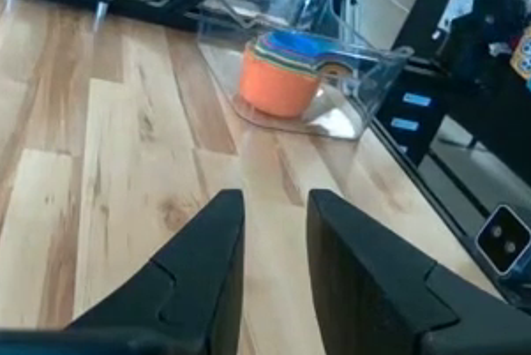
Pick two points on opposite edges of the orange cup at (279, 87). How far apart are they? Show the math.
True size ≈ 7.4 cm
Edges: (242, 70), (309, 102)
Size in pixels = sqrt((309 - 242)^2 + (102 - 70)^2) = 74 px
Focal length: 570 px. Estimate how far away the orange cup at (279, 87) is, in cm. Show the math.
Distance = focal length * true size / size in pixels = 570 * 7.4 / 74 = 57.0 cm
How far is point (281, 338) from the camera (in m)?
0.327
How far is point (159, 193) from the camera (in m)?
0.418
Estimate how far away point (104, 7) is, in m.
0.712
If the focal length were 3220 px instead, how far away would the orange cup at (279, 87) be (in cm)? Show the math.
Distance = focal length * true size / size in pixels = 3220 * 7.4 / 74 = 322.0 cm
